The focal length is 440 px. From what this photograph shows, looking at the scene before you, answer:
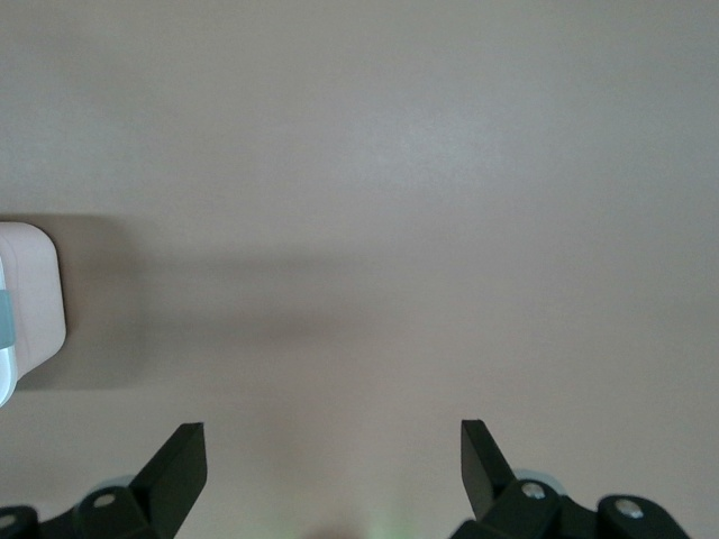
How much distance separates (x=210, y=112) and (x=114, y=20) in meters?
0.163

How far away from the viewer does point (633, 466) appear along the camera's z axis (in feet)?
2.203

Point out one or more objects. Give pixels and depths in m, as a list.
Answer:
- box (28,309): 0.524 m

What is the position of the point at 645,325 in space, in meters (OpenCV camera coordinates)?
(0.414, 0.079, 0.630)

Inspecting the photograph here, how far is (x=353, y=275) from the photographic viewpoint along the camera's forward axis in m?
0.615

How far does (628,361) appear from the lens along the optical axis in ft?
2.100

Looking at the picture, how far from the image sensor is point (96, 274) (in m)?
0.612

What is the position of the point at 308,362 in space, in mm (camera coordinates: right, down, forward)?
(-79, 133, 638)

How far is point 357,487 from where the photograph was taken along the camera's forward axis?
2.219 ft

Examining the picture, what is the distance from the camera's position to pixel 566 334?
632 millimetres

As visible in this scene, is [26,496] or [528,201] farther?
[26,496]

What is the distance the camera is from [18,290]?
0.505m

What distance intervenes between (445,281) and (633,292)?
0.273 m

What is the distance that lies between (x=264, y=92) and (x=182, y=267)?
26.6 centimetres

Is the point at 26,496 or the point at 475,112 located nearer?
the point at 475,112

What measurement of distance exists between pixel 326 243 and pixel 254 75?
239mm

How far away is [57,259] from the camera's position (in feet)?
1.992

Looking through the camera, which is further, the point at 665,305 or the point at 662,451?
the point at 662,451
